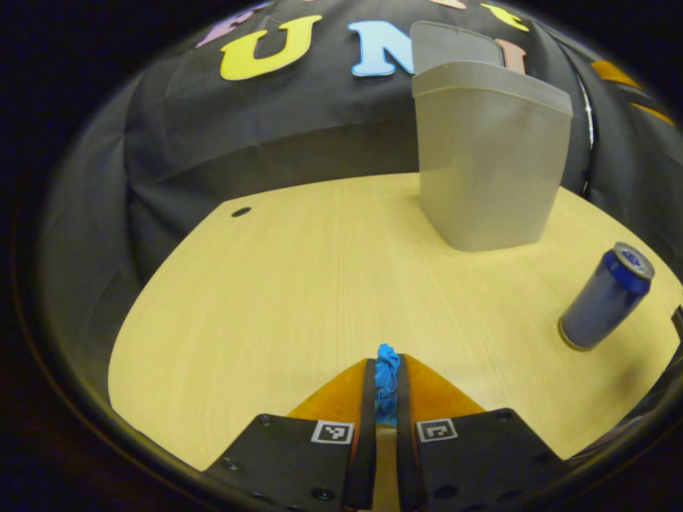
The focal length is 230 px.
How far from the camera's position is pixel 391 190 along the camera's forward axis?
0.54 m

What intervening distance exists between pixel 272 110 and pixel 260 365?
29.07 inches

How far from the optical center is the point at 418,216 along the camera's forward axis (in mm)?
403

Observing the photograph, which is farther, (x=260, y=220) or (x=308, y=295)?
(x=260, y=220)

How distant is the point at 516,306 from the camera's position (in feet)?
0.64

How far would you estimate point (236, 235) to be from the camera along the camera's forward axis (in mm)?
453

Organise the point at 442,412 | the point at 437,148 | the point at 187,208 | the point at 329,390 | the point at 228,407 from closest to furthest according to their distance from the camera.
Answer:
the point at 442,412 → the point at 329,390 → the point at 228,407 → the point at 437,148 → the point at 187,208

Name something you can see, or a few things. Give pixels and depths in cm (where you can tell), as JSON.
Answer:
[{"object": "garbage bin", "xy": [488, 156], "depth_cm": 19.5}, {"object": "pop can", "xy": [605, 297]}, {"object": "crumpled paper", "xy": [386, 380], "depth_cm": 11.3}]

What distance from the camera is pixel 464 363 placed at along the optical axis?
16.1 cm

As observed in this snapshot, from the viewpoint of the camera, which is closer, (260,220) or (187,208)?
(260,220)

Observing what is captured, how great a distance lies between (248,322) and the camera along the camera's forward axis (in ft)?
0.82

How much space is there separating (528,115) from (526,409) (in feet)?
1.17

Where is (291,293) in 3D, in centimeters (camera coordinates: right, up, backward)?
(-6.5, -5.3, -28.2)

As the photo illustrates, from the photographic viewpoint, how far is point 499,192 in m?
0.22

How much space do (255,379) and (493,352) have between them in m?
0.23

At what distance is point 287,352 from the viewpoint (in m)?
0.21

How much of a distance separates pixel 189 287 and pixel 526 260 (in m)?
0.54

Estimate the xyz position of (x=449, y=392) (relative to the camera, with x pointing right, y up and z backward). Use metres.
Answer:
(0.048, -0.075, -0.081)
